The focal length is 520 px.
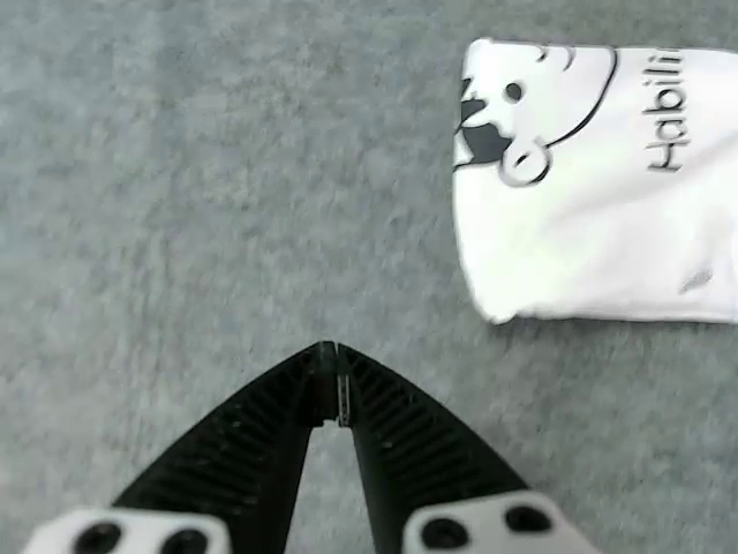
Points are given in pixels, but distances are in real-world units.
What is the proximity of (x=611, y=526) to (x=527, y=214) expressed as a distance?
7.18 inches

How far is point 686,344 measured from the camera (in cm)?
28.9

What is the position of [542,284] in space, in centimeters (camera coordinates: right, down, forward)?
(9.7, 0.7, 27.3)

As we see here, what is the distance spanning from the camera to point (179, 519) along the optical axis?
7.5cm

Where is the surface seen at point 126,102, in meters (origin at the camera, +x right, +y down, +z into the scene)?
(-0.120, -0.088, 0.276)

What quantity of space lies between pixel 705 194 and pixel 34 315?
1.180 ft

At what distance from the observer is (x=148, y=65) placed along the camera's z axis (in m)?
0.275

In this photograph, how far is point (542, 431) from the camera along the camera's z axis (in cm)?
29.1

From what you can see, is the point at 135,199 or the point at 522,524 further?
the point at 135,199

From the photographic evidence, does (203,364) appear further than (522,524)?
Yes

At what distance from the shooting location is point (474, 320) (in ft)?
0.939

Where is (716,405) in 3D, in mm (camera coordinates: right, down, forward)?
(201, 75, 292)

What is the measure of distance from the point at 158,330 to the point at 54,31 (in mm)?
164

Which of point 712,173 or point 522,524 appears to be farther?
point 712,173

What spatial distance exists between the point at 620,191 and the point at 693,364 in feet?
0.346

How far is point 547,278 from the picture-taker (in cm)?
27.3

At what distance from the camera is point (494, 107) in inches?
10.93

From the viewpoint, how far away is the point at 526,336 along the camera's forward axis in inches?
11.32

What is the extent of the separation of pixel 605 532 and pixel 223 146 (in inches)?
11.80

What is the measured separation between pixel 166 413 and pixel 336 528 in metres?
0.112

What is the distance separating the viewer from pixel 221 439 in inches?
3.80
